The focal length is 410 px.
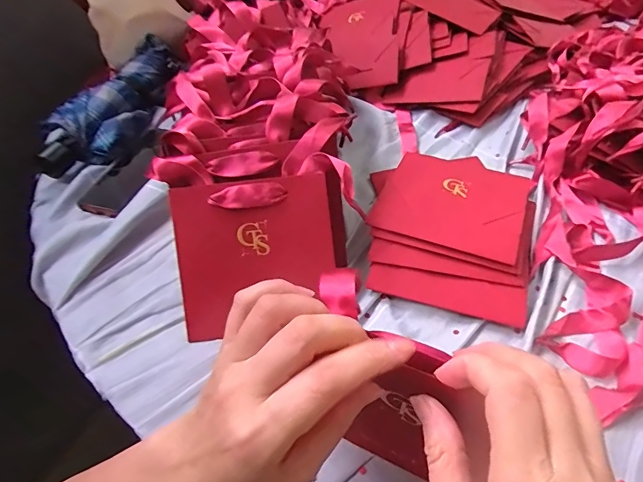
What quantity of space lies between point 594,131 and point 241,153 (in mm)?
367

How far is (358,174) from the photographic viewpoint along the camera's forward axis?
50.5 cm

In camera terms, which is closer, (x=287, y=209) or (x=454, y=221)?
(x=287, y=209)

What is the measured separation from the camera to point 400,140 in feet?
1.772

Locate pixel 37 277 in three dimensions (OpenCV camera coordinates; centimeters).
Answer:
(-30.2, 3.8, 43.1)

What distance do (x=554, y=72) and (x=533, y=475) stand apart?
610 mm

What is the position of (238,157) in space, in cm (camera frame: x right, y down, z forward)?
(-7.6, -7.6, 36.8)

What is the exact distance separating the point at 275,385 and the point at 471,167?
1.307 ft

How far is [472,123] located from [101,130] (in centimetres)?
49.5

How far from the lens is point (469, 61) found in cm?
56.4

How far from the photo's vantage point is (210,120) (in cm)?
38.3

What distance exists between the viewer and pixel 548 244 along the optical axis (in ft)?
1.302

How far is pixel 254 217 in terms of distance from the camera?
362 millimetres

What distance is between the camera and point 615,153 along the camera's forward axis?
42.6 cm

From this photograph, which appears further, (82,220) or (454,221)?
(82,220)

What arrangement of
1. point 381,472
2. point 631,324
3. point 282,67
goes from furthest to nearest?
point 282,67, point 631,324, point 381,472

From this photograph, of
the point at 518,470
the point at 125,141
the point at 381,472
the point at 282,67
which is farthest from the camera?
the point at 125,141

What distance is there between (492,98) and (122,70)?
1.715ft

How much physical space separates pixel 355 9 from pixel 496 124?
317mm

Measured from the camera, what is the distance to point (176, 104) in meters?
0.440

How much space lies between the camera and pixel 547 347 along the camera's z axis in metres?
0.340

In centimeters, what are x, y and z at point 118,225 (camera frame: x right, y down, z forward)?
(-22.6, -1.8, 45.1)

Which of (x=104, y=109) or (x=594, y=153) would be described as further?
(x=104, y=109)
